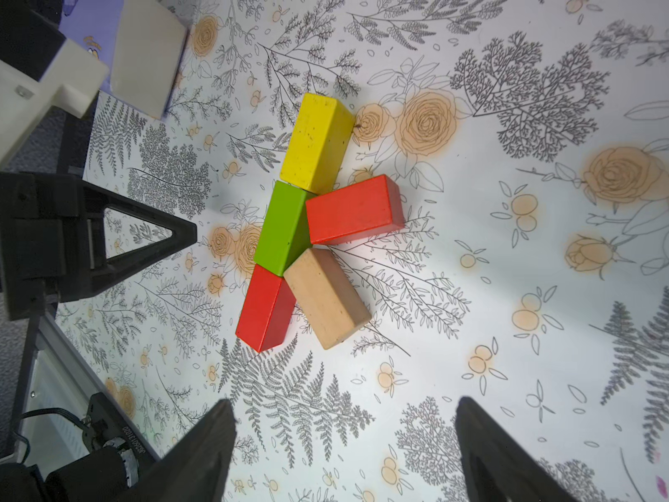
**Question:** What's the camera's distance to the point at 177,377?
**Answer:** Approximately 30.1 cm.

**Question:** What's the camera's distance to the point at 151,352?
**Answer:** Approximately 32.4 cm.

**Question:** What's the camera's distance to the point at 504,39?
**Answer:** Approximately 16.8 cm.

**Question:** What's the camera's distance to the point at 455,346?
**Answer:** Approximately 17.4 cm.

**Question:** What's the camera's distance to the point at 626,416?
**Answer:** Approximately 13.6 cm.

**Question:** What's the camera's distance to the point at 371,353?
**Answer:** Approximately 20.0 cm.

